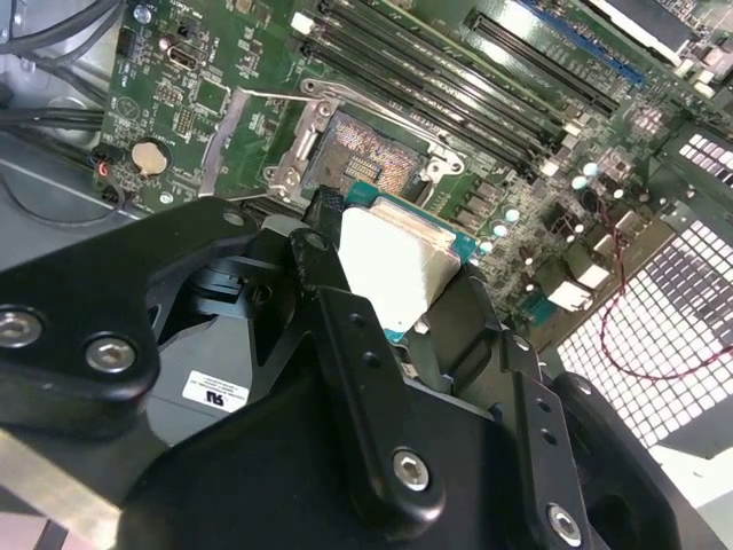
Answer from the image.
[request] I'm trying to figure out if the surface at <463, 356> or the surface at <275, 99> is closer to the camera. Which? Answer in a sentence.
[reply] The surface at <463, 356> is the nearer one.
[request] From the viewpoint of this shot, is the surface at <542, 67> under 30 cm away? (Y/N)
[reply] Y.
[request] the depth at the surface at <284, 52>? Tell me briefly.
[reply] Depth: 23.2 cm.
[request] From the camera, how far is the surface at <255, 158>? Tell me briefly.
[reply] Somewhere near 26.6 cm.
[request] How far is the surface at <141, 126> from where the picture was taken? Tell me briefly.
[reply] Close to 25.6 cm.
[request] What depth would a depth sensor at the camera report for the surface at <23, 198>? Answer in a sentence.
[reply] I'd say 24.9 cm.
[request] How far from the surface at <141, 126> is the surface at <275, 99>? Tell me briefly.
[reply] Around 8.0 cm.
